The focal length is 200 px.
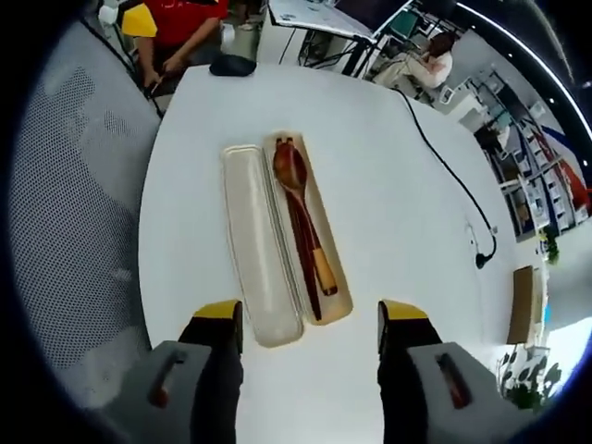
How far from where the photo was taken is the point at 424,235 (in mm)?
281

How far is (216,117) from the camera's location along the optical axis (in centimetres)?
25.2

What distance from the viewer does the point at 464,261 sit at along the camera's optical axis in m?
0.297

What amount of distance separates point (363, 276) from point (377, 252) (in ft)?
0.133

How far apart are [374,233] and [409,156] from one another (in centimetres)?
20.9

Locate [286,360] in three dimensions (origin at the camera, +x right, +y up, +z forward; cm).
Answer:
(-2.1, -15.3, 16.6)

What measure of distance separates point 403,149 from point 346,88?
19.7cm

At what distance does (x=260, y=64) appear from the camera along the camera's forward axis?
339mm

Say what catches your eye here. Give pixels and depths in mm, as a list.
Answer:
- white tabletop (398, 194): 293 mm
- dark wooden spoon (294, 190): 221 mm
- pale lid (260, 245): 206 mm

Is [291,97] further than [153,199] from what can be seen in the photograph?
Yes

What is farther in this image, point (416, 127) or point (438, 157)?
point (416, 127)

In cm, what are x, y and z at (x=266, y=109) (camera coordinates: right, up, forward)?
(-6.4, 17.6, 28.4)

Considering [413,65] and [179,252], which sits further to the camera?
[413,65]

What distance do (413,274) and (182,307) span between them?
11.76 inches

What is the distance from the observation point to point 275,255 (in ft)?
0.676

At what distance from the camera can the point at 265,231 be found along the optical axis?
0.213 metres

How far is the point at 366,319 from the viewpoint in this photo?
206mm

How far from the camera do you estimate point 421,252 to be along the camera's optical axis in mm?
266
